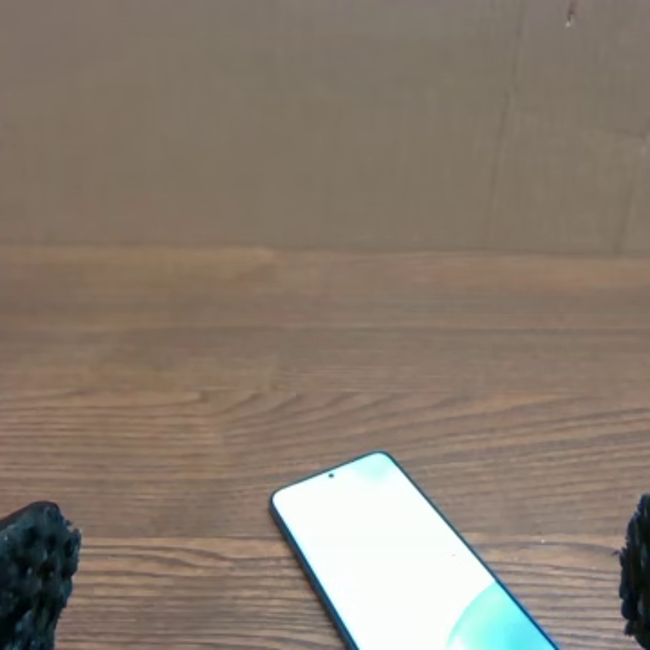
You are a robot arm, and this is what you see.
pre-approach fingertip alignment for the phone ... Right 26 millimetres and down 151 millimetres.
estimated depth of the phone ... 262 millimetres.
